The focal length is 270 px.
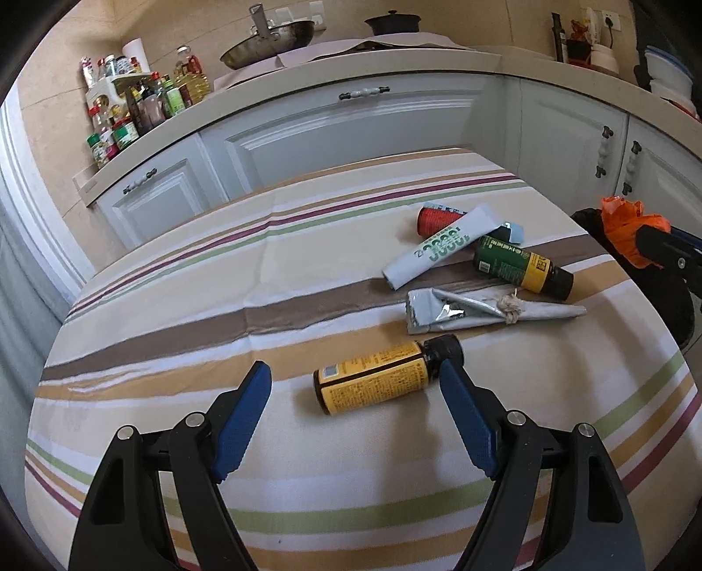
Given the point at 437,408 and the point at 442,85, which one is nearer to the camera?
the point at 437,408

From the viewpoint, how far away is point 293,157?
583mm

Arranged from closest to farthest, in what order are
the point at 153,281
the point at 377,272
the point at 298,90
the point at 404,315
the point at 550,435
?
the point at 550,435, the point at 404,315, the point at 377,272, the point at 153,281, the point at 298,90

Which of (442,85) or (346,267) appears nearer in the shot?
(346,267)

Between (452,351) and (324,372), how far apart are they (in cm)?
6.1

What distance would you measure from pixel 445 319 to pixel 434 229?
8.0 cm

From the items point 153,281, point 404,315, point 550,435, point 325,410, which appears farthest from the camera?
point 153,281

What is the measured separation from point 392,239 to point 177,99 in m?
0.877

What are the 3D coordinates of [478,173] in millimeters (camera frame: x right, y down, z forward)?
(150, -147, 279)

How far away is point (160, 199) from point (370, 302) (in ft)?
2.254

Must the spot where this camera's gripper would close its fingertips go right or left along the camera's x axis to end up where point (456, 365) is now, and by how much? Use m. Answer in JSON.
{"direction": "right", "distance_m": 0.043}

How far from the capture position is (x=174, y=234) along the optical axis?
0.333 m

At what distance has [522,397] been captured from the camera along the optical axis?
0.111 metres

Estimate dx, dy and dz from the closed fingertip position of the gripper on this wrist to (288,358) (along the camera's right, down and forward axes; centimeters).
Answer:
(-3.9, 0.3, 2.4)

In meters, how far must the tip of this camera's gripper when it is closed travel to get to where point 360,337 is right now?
0.028

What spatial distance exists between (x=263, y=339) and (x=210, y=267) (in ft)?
0.417

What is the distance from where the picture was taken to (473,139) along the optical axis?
0.622 metres

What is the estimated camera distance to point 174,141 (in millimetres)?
452

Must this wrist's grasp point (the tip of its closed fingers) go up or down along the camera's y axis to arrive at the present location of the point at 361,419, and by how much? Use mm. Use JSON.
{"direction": "down", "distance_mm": 26}

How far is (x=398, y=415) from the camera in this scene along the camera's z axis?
0.121 m

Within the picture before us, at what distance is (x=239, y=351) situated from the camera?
0.541ft

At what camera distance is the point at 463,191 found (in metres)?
0.252

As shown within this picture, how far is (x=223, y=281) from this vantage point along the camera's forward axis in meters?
0.222

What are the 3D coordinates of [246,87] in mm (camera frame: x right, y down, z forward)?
(-235, -449, 419)

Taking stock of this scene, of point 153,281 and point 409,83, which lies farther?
point 409,83

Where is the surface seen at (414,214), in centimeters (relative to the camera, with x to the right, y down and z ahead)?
(5.5, -7.5, 23.7)

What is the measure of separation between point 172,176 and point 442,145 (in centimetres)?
71.8
